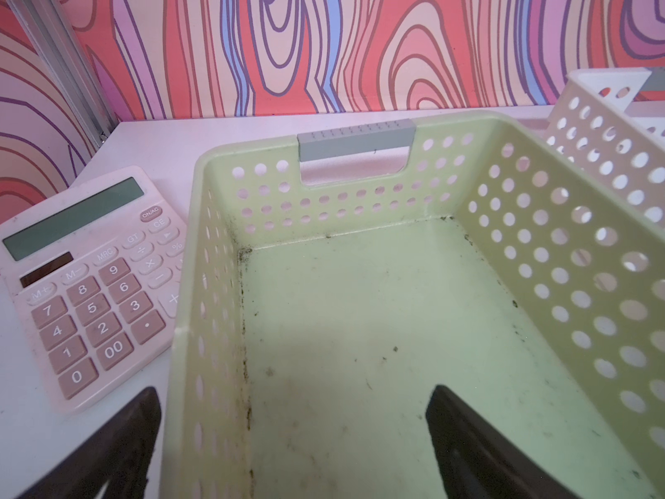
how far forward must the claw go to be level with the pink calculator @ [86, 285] 101 millimetres
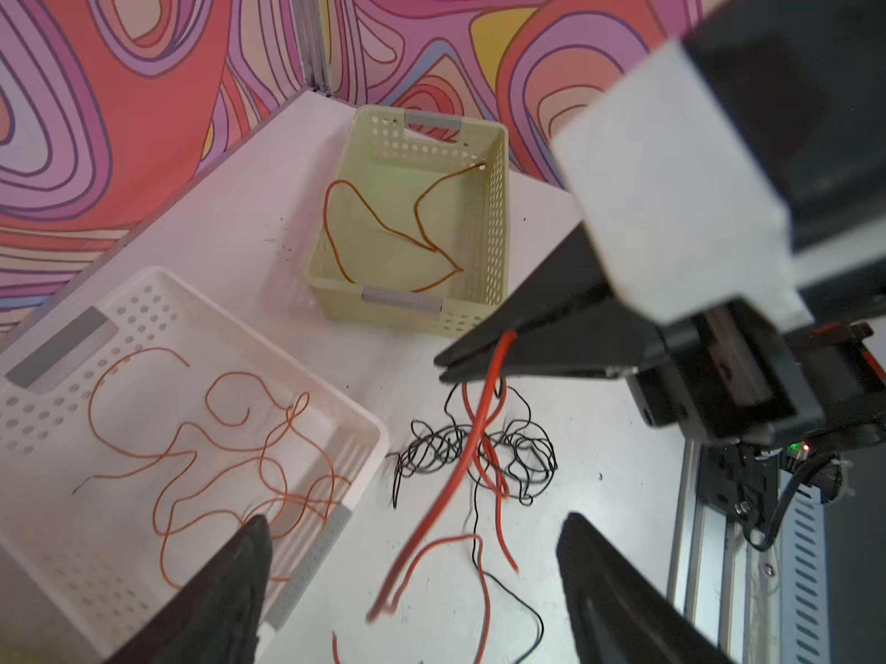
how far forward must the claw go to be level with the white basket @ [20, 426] 197 millimetres
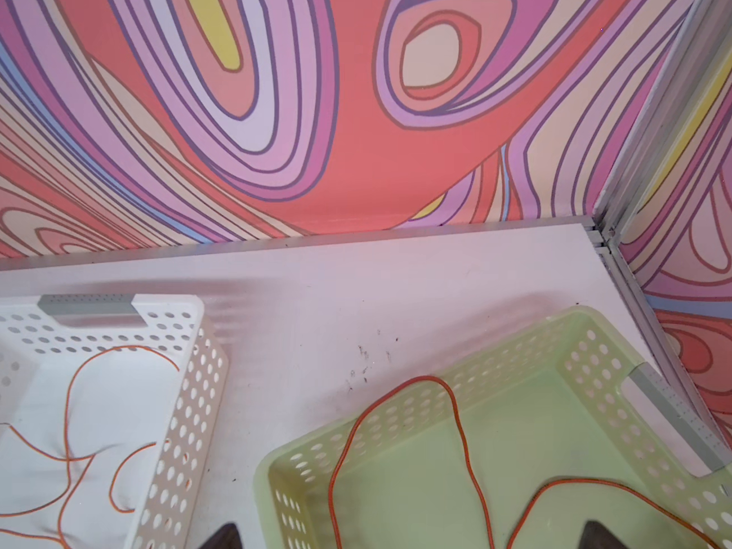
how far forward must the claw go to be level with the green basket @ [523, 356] 227 millimetres
